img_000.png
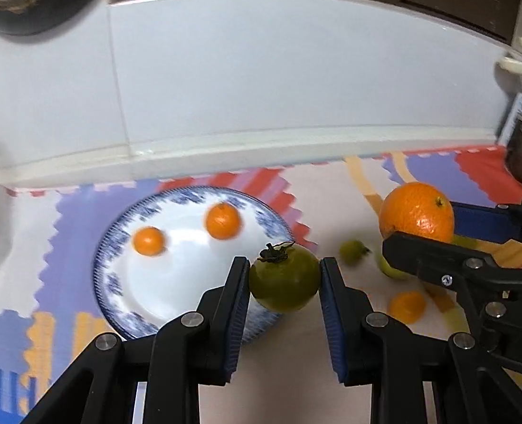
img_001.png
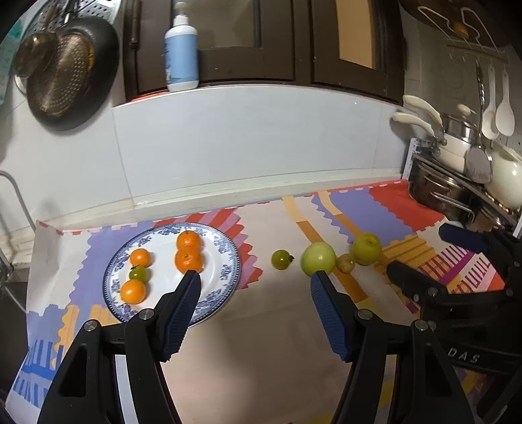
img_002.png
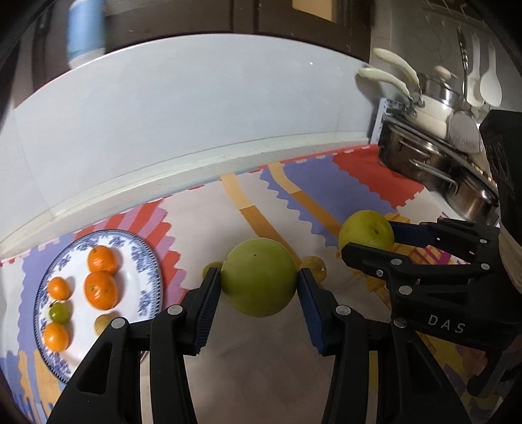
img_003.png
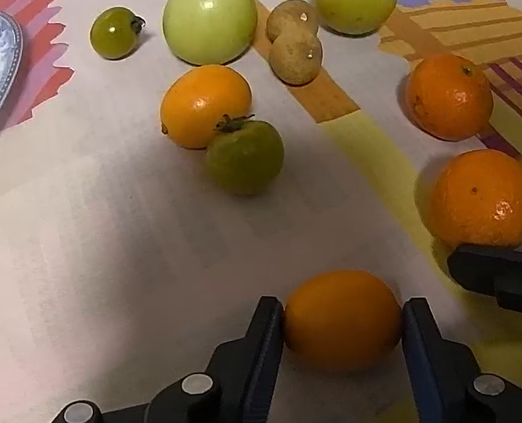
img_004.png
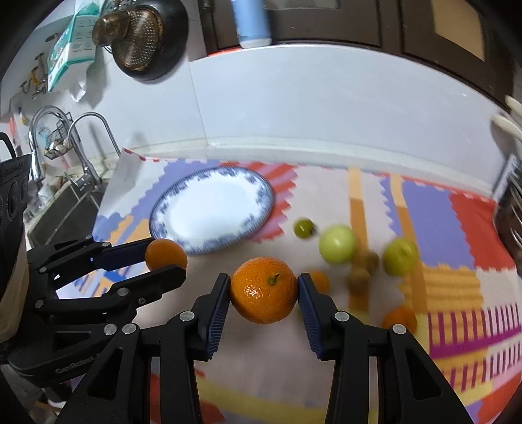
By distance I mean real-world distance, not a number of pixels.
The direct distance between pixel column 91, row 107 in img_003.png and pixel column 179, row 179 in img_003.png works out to 0.067 m.
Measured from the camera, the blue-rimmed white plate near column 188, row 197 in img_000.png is 0.358 m away.
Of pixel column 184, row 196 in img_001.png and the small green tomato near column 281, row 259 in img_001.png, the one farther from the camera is pixel column 184, row 196 in img_001.png.
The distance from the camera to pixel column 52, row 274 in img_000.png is 0.269 m.
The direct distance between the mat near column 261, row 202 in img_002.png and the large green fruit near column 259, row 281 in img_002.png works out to 0.206 m.
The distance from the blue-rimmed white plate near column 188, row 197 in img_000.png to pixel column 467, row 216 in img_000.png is 0.305 m.
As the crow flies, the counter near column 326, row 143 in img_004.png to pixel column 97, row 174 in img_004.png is 0.744 m.
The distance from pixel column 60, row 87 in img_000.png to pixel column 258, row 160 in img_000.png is 0.291 m.
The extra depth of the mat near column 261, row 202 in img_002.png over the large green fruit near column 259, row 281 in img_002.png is 0.198 m.
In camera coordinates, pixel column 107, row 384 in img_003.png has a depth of 0.120 m.
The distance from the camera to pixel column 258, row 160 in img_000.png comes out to 0.401 m.
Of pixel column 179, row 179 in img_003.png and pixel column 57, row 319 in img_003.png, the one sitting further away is pixel column 179, row 179 in img_003.png.
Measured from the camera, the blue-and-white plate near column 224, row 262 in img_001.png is 0.289 m away.
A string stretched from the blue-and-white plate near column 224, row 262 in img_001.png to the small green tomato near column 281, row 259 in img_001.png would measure 0.081 m.
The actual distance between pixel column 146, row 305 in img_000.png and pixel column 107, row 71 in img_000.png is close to 0.266 m.
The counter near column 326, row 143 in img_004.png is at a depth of 0.351 m.
